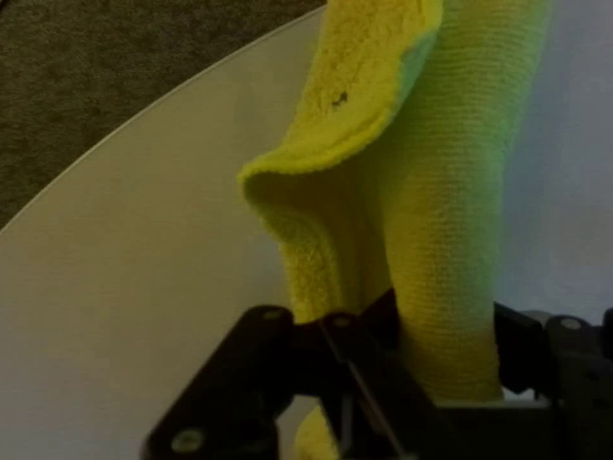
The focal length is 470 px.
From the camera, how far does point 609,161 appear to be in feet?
0.70

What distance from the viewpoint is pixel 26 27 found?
1.17 metres

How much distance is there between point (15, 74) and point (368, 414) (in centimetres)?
137.4

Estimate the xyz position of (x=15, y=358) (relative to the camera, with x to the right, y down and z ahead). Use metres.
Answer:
(-0.189, 0.084, 0.318)

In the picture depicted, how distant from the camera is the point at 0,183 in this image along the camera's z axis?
1.24 meters

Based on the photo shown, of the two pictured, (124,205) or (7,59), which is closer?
(124,205)

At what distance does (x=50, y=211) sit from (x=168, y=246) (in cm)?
7.7

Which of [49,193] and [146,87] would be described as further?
[146,87]

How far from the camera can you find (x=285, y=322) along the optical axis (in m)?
0.12

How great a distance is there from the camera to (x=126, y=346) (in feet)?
0.98

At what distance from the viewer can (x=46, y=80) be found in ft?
3.85

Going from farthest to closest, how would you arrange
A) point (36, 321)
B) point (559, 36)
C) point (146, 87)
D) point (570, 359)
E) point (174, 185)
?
point (146, 87), point (36, 321), point (174, 185), point (559, 36), point (570, 359)

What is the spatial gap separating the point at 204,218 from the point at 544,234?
18.3cm

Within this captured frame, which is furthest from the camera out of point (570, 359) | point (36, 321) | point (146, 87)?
point (146, 87)

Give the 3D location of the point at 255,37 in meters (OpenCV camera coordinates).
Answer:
(-0.110, -0.422, 1.038)

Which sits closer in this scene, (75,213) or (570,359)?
(570,359)

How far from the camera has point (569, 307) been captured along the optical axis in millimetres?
231

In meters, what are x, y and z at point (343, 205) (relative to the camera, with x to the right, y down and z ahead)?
(0.012, -0.008, 0.152)

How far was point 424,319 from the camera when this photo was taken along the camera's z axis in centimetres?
12.6

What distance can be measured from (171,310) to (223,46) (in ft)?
2.96

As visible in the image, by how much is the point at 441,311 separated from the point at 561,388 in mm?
39

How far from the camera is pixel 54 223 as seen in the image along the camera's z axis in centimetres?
29.4

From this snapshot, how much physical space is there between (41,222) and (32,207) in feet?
0.03
